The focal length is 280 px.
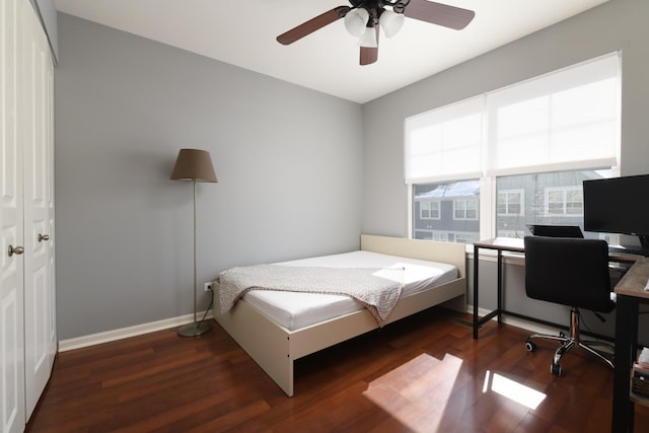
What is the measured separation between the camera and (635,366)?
119cm

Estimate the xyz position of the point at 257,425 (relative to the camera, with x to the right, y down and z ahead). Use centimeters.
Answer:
(-35, 108, 146)

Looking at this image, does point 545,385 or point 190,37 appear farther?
point 190,37

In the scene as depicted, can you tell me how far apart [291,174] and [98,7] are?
215 cm

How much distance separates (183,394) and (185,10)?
8.96ft

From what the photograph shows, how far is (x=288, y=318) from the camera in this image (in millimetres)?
1749

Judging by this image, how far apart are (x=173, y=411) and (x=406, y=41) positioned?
328 centimetres

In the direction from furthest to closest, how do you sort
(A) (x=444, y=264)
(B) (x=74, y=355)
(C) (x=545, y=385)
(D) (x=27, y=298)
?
(A) (x=444, y=264), (B) (x=74, y=355), (C) (x=545, y=385), (D) (x=27, y=298)

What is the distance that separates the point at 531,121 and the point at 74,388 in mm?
4029

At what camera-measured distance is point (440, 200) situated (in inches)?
131

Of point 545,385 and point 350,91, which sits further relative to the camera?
point 350,91

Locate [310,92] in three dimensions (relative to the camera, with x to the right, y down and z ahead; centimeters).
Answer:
(-17, -158, 360)

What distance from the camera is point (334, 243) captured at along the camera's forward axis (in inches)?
152

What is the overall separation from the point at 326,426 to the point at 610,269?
230 centimetres

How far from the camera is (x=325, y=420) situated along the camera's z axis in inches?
58.8

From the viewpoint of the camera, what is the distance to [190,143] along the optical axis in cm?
274

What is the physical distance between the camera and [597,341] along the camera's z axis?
218cm

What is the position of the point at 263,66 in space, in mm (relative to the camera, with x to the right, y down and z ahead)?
(-658, -1609, 3021)

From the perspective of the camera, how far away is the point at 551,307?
242 centimetres

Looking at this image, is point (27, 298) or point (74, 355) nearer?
point (27, 298)

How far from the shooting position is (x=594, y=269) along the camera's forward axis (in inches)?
69.4

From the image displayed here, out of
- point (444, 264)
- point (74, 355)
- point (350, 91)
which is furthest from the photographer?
point (350, 91)

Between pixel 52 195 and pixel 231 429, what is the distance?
2068 mm
